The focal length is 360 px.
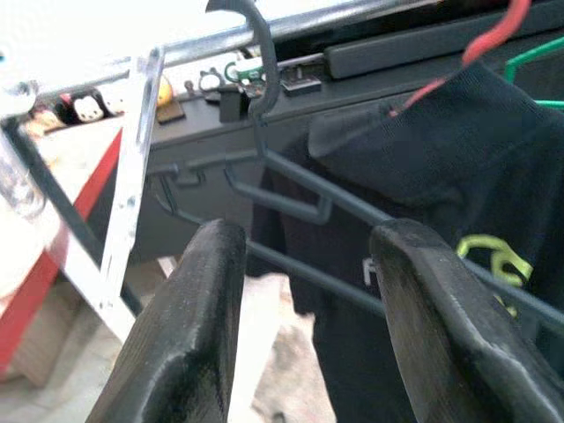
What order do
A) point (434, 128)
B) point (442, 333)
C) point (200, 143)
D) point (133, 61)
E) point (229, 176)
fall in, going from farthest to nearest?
point (200, 143) > point (229, 176) > point (434, 128) > point (133, 61) > point (442, 333)

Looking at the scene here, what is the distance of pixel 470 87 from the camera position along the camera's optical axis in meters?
0.203

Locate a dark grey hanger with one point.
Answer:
(291, 189)

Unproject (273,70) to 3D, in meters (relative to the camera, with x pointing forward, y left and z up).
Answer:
(0.198, 0.007, 0.077)

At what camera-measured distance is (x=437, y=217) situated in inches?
9.60

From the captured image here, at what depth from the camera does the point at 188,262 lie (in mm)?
72

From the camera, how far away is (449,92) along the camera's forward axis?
0.684 feet

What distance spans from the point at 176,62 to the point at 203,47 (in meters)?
0.018

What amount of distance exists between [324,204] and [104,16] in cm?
110.0

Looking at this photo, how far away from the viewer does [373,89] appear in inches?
34.53

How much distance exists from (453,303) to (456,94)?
182mm

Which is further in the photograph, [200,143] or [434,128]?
[200,143]

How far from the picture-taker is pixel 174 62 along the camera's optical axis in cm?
20.0

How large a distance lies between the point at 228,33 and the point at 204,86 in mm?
965

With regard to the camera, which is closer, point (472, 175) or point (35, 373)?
point (472, 175)

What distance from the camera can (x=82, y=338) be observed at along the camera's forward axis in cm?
106.0

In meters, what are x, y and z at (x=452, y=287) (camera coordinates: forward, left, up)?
(0.064, -0.030, -0.014)

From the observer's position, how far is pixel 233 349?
7.5 cm
